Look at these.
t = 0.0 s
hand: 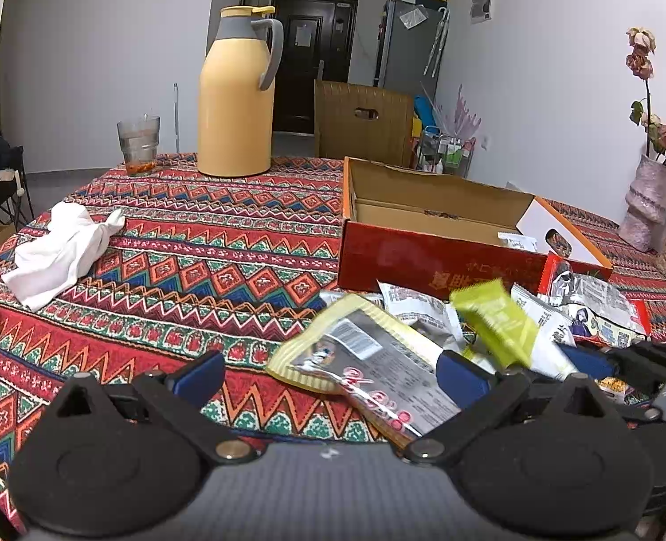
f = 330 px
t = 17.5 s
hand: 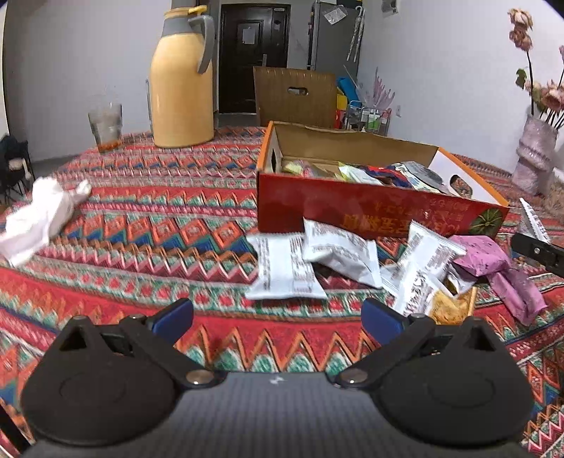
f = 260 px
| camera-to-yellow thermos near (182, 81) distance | 43 centimetres. |
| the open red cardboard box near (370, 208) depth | 25 centimetres. |
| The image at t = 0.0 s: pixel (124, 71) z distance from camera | 203 centimetres. |
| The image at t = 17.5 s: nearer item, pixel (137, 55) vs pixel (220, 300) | Pixel (220, 300). |
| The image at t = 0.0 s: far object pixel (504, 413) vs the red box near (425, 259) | The red box near (425, 259). |
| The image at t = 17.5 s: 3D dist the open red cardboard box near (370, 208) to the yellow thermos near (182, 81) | 43 centimetres. |
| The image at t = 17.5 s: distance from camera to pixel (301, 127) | 42 centimetres. |
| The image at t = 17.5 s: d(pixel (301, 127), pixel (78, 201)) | 38 centimetres. |
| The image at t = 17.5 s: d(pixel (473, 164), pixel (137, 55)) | 287 centimetres. |
